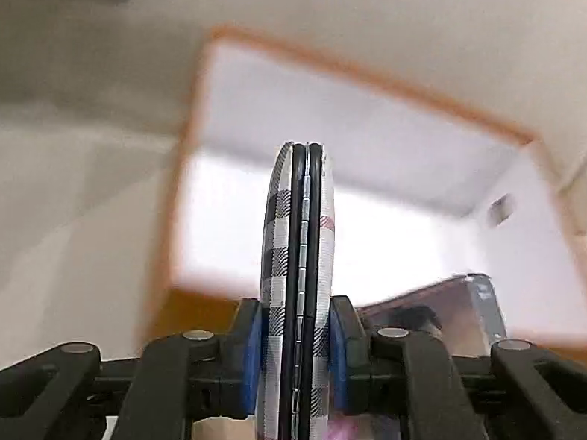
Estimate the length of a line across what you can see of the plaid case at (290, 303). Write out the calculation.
True size ≈ 1.6 cm
Opposite edges: (259, 303), (329, 305)
Apparent size = √((329 − 259)² + (305 − 303)²) = 70 px
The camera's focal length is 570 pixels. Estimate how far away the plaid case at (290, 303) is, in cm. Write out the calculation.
Depth = focal length × true size ÷ apparent size = 570 × 1.6 ÷ 70 = 13.0 cm
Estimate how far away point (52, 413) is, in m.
0.07
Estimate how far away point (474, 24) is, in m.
0.47
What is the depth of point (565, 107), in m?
0.52
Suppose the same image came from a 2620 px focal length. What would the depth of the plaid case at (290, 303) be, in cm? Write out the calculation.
Depth = focal length × true size ÷ apparent size = 2620 × 1.6 ÷ 70 = 59.9 cm
